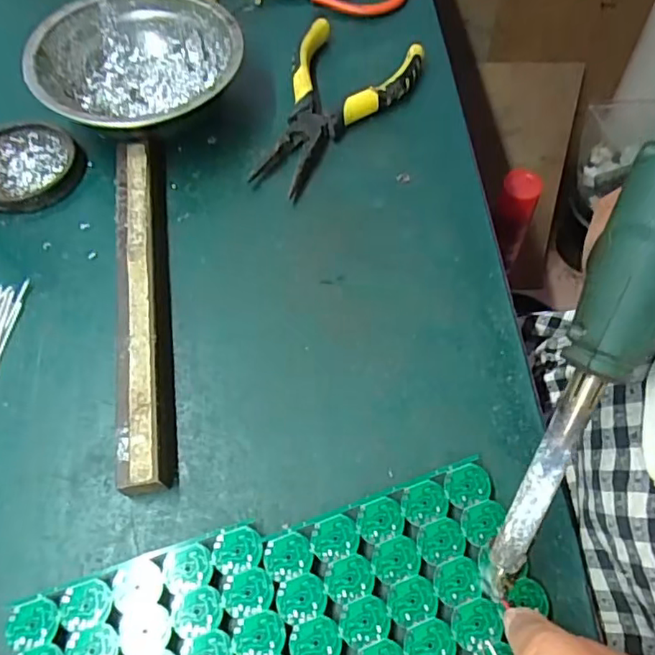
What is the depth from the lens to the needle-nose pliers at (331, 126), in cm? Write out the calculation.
Edges: (320, 17), (255, 186)
True size parallel to the image plane ≈ 11.8 cm
Size in pixels = sqrt((320 - 255)^2 + (186 - 17)^2) = 181 px
Focal length ≈ 570 px
Distance = focal length * true size / size in pixels = 570 * 11.8 / 181 = 37.2 cm
